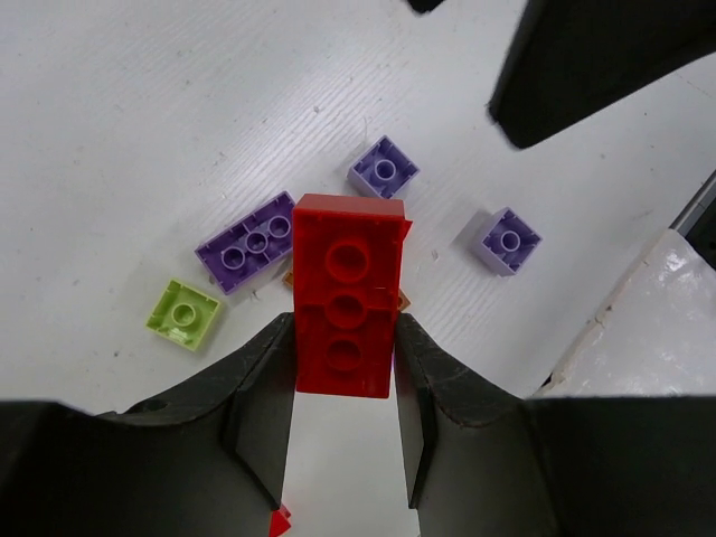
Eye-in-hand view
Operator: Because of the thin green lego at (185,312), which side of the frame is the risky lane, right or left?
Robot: Left
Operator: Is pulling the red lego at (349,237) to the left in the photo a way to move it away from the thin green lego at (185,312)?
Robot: No
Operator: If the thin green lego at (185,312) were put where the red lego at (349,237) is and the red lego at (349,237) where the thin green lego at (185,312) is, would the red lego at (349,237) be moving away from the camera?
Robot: Yes
